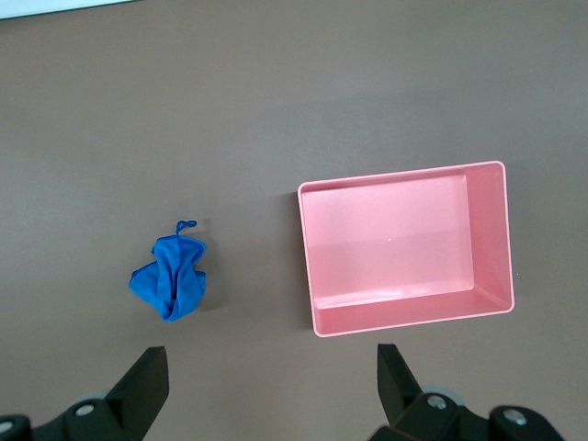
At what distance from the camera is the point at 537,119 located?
632mm

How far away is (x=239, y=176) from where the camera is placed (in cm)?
62.4

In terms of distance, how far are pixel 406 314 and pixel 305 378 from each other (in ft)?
0.744

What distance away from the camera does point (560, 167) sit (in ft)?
2.101

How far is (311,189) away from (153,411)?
50.6 centimetres

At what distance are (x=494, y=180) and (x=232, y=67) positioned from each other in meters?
0.471

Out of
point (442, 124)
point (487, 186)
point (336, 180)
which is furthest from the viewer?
point (442, 124)

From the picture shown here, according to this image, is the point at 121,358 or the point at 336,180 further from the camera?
the point at 121,358

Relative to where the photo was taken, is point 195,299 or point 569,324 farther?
point 569,324

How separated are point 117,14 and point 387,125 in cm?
49.7

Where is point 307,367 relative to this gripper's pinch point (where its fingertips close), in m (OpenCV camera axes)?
(0.031, 0.211, 0.493)

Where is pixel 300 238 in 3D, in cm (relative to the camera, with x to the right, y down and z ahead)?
(0.8, 2.9, 63.6)

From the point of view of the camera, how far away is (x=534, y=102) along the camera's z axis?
62.9cm

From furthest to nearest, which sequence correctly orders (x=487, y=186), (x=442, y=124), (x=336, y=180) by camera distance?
1. (x=442, y=124)
2. (x=487, y=186)
3. (x=336, y=180)

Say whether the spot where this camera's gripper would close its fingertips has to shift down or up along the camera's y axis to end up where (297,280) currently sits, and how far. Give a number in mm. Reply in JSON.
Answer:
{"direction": "down", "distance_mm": 46}

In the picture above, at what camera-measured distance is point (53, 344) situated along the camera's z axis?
63.7cm

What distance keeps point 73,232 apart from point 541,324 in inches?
34.48

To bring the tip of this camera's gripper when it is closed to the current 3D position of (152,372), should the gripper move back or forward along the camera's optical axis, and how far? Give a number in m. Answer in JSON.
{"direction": "back", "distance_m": 0.031}

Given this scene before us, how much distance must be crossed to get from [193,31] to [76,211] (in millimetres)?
372

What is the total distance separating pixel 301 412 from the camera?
66.3cm

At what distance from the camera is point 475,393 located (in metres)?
0.671

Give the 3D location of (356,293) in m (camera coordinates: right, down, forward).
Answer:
(0.109, 0.130, 0.646)

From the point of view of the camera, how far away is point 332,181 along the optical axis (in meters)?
0.539

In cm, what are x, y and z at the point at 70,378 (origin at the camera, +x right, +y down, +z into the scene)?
(-41.3, 28.7, 64.4)

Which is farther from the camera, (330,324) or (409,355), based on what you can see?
(409,355)

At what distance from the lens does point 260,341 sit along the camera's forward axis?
2.133ft

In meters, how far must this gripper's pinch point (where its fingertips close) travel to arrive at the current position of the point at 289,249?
0.473
